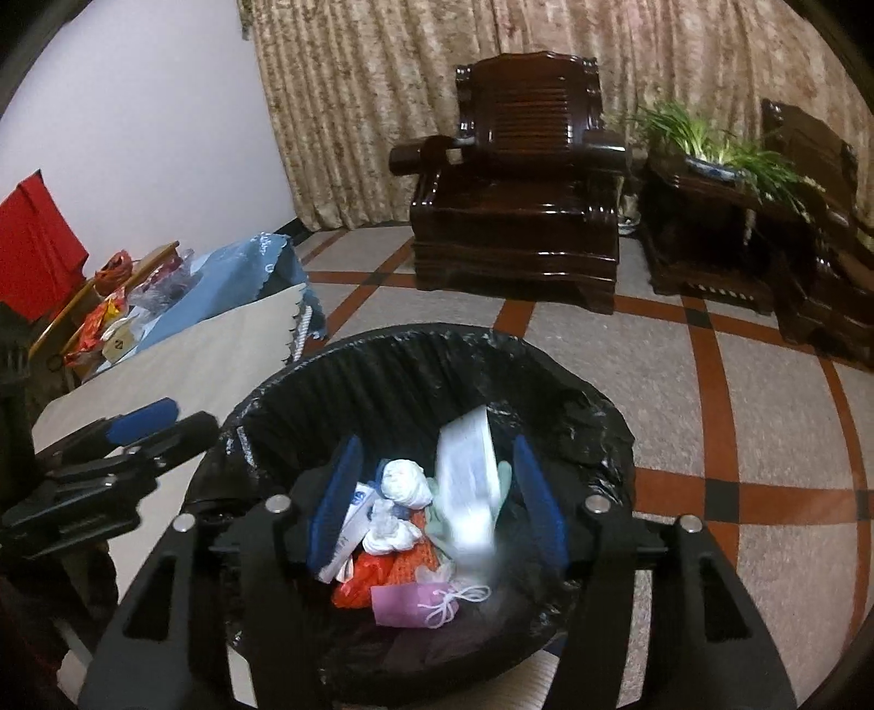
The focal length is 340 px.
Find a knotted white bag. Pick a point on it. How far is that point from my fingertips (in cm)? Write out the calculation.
Where the fingertips would meet: at (441, 450), depth ≈ 12.9 cm
Knotted white bag: at (401, 481), depth ≈ 32.3 cm
Ahead = object depth − fingertip depth = 32.3 − 12.9 = 19.4 cm
Right of the fingertips ≈ -3.9 cm
Down from the fingertips ≈ 8.8 cm
Total distance = √(ahead² + right² + down²) = √(19.4² + (-3.9)² + 8.8²) = 21.7 cm
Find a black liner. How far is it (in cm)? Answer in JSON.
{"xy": [426, 360], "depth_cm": 33.5}
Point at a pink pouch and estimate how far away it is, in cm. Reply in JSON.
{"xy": [407, 604], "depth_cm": 21.1}
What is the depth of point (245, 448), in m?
0.273
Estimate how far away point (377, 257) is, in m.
1.762
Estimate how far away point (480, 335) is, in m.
0.303
